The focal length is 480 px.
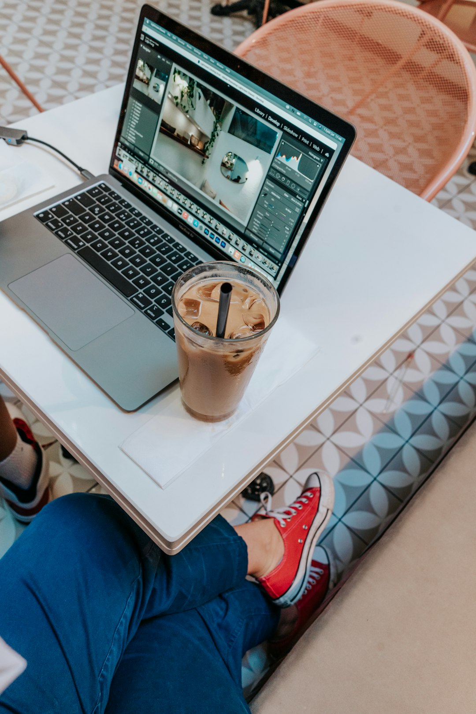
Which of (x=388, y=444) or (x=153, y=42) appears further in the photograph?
(x=388, y=444)

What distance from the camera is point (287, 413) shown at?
62cm

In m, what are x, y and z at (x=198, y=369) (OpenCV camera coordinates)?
(-0.04, 0.01, 0.53)

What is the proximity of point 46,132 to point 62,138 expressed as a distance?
4cm

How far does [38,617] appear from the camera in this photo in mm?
597

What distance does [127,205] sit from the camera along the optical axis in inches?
30.7

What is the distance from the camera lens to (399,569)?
811 mm

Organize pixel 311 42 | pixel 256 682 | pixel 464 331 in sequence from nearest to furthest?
pixel 256 682, pixel 311 42, pixel 464 331

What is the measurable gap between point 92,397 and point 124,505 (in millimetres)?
141

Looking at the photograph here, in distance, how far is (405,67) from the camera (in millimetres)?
1173

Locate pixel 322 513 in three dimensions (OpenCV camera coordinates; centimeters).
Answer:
(20, 36, 111)

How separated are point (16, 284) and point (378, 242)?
1.89 feet

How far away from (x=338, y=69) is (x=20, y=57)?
1797mm

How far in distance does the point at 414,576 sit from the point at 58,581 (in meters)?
0.56

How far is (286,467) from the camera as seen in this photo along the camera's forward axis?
130 cm

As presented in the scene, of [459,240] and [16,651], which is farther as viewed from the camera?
[459,240]

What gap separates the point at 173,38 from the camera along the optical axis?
67cm

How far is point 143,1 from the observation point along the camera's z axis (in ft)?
9.04

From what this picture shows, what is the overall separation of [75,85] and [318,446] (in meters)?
1.96

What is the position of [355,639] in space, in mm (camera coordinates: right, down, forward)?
(180, 435, 745)

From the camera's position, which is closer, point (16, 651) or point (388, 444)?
point (16, 651)

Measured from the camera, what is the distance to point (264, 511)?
3.79 ft

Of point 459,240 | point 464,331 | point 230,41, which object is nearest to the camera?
point 459,240
